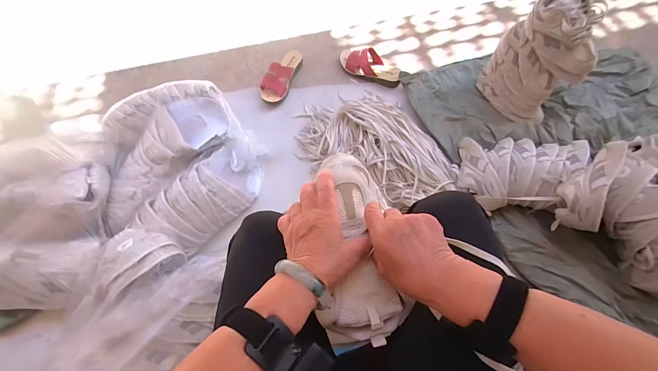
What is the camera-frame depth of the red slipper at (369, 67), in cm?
106.8
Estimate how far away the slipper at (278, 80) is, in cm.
106.0
